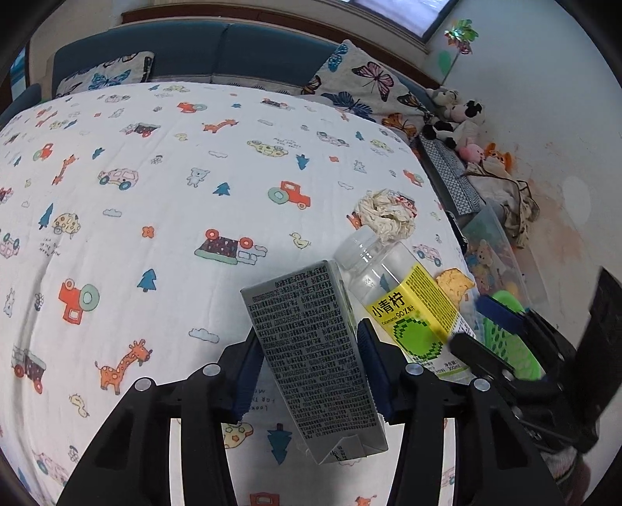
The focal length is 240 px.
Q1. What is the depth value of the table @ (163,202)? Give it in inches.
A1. It's about 7.2 inches away.

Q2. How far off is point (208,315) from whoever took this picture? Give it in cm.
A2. Approximately 15.9 centimeters.

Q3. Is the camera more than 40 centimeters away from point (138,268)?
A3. no

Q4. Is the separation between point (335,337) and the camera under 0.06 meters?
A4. no

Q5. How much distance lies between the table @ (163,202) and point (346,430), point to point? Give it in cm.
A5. Straight line: 22.0 centimeters.

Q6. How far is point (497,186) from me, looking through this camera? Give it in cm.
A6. 77.0 centimeters from the camera.

